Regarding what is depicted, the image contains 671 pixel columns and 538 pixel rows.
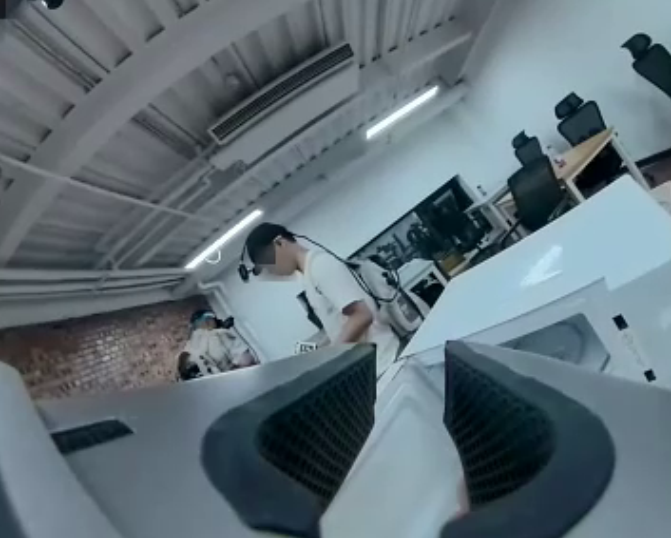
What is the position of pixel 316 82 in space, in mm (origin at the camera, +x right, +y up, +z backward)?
(-238, 1617, -2236)

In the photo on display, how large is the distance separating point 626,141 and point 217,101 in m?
4.070

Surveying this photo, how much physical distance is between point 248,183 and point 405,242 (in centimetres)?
238.1

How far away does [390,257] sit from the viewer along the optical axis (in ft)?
13.740

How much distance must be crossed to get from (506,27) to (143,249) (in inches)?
196.97

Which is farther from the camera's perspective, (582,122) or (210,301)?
(210,301)

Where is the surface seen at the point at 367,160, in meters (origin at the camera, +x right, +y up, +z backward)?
(0.456, 1.653, -4.188)

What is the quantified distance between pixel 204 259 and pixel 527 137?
4.489 meters

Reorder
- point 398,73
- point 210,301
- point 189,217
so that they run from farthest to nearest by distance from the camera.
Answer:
point 210,301, point 189,217, point 398,73

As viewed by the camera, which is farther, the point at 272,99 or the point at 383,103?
the point at 383,103

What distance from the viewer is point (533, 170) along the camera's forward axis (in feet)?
5.309

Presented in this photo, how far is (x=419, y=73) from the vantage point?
10.800ft

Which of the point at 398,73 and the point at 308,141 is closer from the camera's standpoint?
the point at 398,73

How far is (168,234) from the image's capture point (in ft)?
10.918

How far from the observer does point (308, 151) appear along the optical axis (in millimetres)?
4012

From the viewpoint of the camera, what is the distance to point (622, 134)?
5.768 feet

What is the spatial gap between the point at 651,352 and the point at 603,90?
3.159 metres

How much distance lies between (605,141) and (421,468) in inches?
98.13

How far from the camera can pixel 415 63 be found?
2.734m

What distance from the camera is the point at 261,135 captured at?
8.420ft

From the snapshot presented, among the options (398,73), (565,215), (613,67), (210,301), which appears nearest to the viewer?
(565,215)

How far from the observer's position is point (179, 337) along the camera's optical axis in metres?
4.097

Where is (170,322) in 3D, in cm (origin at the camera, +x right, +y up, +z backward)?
(-238.1, -81.6, -413.4)
